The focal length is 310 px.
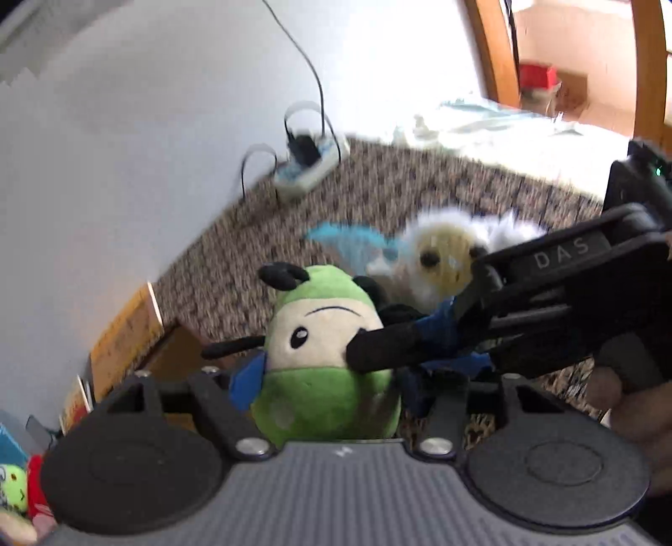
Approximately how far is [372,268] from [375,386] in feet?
0.641

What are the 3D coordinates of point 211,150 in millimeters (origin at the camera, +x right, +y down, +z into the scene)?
(-309, -296, 628)

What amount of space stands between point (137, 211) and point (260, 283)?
1.190 ft

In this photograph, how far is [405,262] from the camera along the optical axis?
28.5 centimetres

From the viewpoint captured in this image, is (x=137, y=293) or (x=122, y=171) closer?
(x=122, y=171)

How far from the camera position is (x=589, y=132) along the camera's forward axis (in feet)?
1.866

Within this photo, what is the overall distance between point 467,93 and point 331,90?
73.8cm

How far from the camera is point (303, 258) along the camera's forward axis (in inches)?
19.38

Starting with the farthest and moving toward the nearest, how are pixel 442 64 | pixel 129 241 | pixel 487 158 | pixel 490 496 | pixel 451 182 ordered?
pixel 442 64, pixel 487 158, pixel 129 241, pixel 451 182, pixel 490 496

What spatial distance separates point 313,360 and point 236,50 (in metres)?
0.736

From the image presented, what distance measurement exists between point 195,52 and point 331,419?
0.738 m

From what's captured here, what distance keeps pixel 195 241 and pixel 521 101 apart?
76.26 inches

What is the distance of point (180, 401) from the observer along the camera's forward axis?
0.085m

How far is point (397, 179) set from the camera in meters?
0.523

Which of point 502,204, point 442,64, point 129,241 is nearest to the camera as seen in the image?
point 502,204

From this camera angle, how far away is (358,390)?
0.425ft

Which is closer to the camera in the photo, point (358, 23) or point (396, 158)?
point (396, 158)

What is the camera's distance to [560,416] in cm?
6.2

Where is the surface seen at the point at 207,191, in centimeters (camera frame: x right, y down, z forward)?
(-32.5, -20.6, 66.3)

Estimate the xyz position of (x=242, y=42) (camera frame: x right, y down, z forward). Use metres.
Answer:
(-0.241, -0.549, 0.541)

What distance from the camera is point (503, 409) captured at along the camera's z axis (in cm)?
7.4

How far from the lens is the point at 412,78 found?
90.5 cm

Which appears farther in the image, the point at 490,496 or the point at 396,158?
the point at 396,158
